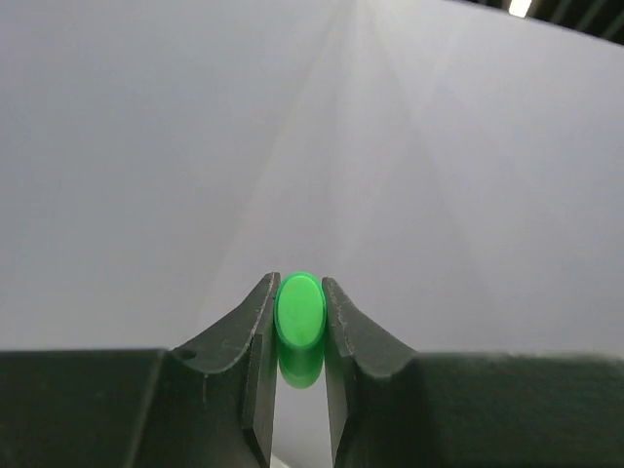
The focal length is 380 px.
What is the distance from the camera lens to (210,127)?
69.9 centimetres

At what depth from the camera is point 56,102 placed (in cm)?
66.1

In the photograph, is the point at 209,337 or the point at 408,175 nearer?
the point at 209,337

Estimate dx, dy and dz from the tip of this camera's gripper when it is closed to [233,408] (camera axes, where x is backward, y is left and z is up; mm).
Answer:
(98, 8, -5)

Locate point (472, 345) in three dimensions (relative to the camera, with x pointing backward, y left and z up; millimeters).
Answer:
(-678, -300, -193)

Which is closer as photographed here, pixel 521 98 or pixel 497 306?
pixel 521 98

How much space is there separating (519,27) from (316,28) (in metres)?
0.333

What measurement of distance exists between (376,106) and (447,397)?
27.75 inches

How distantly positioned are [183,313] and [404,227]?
525 mm

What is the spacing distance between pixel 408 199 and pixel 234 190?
331 millimetres

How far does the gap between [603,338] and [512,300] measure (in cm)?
14.4

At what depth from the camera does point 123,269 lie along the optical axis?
0.682 m

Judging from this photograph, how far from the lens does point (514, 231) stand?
2.125ft

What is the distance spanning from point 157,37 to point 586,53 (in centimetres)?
69.2

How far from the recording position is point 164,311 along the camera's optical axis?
2.640 ft

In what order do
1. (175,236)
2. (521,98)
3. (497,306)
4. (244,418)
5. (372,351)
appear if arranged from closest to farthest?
1. (244,418)
2. (372,351)
3. (521,98)
4. (497,306)
5. (175,236)

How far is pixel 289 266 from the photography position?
30.78 inches

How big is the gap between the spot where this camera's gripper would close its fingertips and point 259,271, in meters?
0.671

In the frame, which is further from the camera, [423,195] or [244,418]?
[423,195]

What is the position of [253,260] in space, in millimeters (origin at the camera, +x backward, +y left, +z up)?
(-816, 109, -49)

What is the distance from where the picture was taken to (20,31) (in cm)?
64.8

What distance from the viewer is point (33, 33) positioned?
2.124 feet

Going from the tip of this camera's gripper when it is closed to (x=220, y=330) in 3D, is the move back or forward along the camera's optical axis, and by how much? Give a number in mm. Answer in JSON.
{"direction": "back", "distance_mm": 60}

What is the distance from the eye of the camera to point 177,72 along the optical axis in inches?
26.32

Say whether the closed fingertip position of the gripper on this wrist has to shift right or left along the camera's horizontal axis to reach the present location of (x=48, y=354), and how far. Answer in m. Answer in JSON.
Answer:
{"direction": "left", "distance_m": 0.022}

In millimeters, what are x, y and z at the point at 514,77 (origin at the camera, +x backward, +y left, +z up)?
(-613, -340, 259)

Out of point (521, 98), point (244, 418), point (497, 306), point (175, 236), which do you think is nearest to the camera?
point (244, 418)
